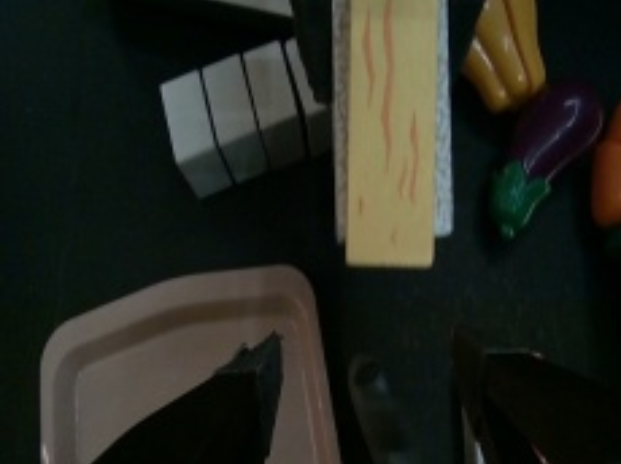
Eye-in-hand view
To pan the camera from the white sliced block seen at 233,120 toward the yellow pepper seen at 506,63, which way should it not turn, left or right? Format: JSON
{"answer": "left"}

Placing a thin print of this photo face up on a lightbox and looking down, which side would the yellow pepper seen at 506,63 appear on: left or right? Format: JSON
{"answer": "right"}

